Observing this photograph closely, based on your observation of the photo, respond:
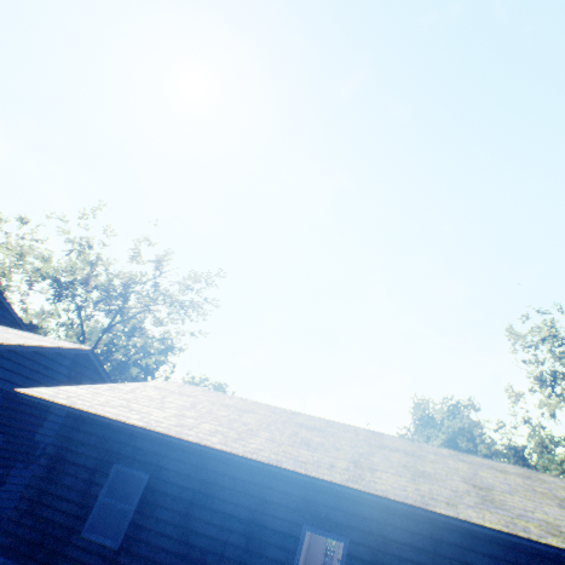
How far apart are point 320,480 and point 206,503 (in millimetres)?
3109

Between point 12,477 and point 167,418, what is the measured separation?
7649 mm

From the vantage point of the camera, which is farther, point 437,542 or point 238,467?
point 238,467

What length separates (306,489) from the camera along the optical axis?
8796 millimetres

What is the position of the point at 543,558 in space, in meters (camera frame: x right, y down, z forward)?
(5.20, 5.48, 7.10)

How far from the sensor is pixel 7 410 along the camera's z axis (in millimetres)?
13369

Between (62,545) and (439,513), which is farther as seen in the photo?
(62,545)

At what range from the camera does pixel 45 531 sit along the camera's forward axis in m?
9.73

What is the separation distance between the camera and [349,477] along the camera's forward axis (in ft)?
26.1

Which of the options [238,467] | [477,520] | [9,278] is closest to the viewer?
[477,520]

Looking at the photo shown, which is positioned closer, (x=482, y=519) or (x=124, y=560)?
(x=482, y=519)

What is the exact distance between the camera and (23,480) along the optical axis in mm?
14279

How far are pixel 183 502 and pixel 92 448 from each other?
2.99 meters

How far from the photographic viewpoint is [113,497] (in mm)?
13230

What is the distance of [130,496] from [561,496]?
13.5 metres

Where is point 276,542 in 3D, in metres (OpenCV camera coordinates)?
(-0.07, 5.67, 8.41)

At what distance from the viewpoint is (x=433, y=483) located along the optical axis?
8566 millimetres

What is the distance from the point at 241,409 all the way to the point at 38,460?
7.69 meters

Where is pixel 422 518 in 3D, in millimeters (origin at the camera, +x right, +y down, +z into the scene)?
(3042, 5059, 7946)

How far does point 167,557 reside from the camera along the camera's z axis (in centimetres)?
879

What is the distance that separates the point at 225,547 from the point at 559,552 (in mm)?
6574

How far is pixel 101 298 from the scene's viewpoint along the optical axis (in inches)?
1574

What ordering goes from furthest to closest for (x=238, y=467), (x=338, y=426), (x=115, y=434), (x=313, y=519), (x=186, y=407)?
(x=338, y=426) > (x=186, y=407) > (x=115, y=434) > (x=238, y=467) > (x=313, y=519)
